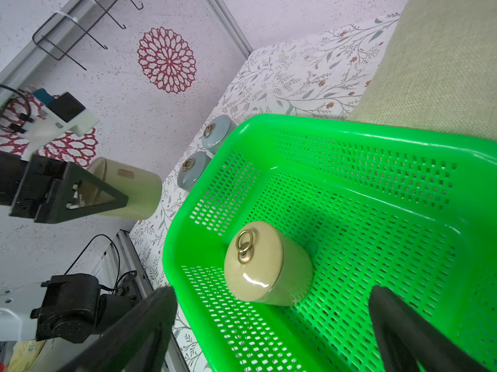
### Which way is the green basket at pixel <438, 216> from the fingertips, left or right, and how far?
1) right by 18 centimeters
2) left by 18 centimeters
1)

### you're the gripper. is the beige canister at pixel <267, 261> less than 16 centimeters from your fingertips?
1) Yes
2) No
1)

